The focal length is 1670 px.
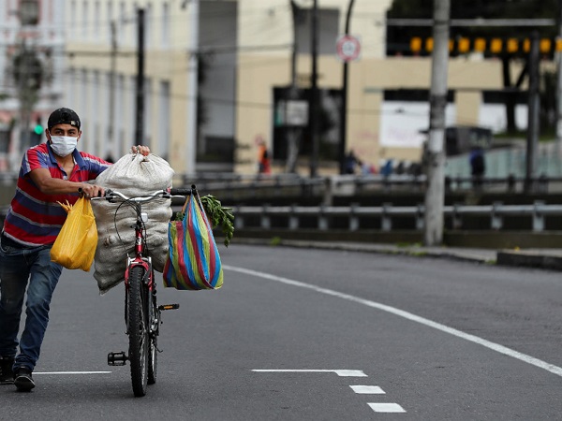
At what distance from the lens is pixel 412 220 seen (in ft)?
119

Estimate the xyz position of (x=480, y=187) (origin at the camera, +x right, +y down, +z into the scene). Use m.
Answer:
(6.05, -0.69, 50.38)

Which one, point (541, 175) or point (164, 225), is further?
point (541, 175)

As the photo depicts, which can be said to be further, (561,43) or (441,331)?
(561,43)

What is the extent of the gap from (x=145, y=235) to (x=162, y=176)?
36 centimetres

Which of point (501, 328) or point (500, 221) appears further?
point (500, 221)

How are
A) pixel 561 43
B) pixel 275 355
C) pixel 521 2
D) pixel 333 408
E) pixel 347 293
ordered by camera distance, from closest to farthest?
pixel 333 408
pixel 275 355
pixel 347 293
pixel 561 43
pixel 521 2

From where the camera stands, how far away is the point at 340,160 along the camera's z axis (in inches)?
2034

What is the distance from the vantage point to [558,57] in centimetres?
4862

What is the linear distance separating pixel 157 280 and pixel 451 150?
50.7m

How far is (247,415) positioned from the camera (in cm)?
899

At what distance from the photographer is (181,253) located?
9828 mm

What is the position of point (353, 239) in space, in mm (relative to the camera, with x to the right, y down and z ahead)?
(1512, 595, 34688)

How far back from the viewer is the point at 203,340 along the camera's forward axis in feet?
43.3

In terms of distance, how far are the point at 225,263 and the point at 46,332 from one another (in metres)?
11.3

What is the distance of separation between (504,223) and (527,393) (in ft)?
78.0

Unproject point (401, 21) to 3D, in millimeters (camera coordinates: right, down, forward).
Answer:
(3402, -5361, 47062)

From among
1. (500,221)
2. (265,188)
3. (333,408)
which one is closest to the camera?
(333,408)

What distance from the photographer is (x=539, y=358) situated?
1184cm

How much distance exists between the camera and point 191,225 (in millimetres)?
9820

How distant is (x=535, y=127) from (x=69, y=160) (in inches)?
1384

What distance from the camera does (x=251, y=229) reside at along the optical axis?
40.8 metres

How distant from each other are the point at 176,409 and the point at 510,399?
197cm
